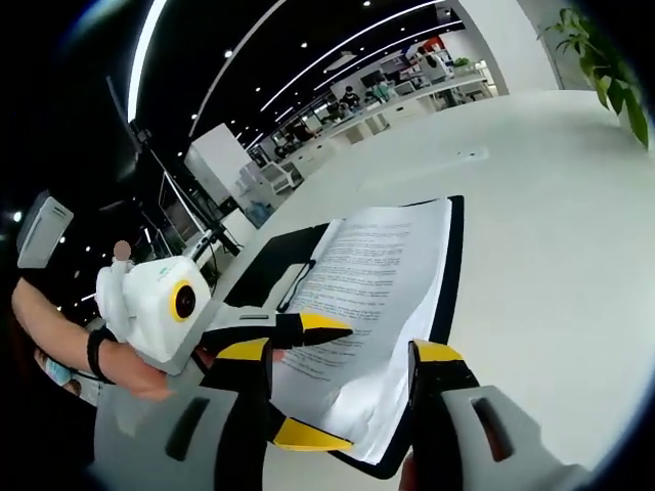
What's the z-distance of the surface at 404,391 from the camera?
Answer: 0.123 m, roughly.
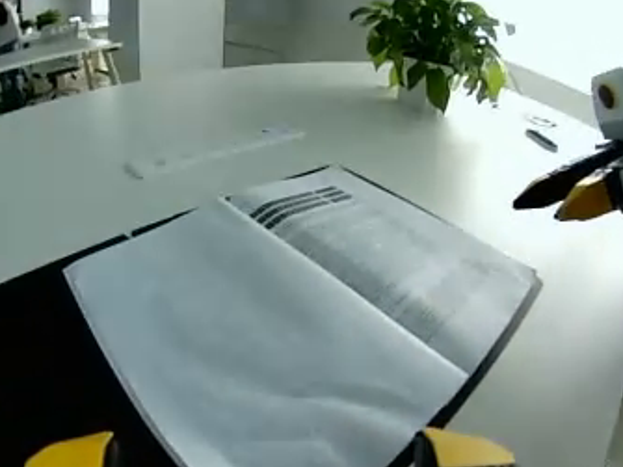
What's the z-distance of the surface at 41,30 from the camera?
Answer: 3.329 m, roughly.
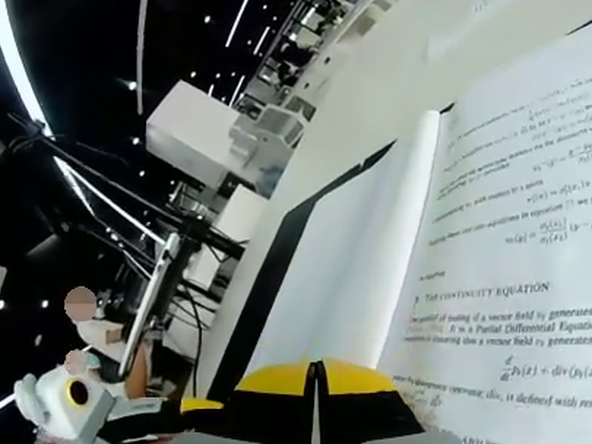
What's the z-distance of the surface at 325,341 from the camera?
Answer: 0.163 m, roughly.
